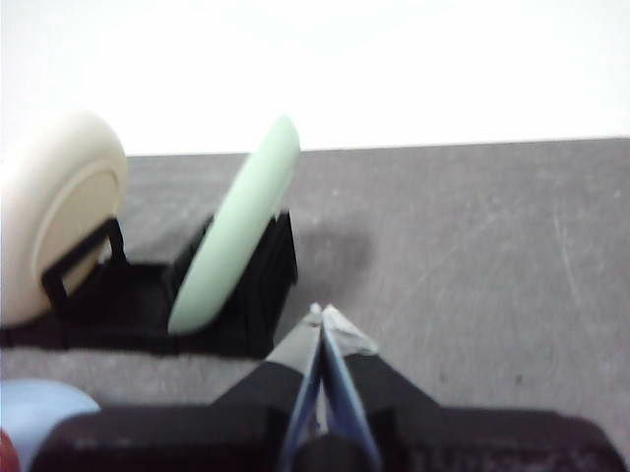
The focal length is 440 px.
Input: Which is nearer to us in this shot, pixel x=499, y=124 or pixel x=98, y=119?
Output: Pixel x=98, y=119
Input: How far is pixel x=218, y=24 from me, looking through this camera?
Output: 71.7 cm
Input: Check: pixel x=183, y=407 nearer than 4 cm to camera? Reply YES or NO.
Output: NO
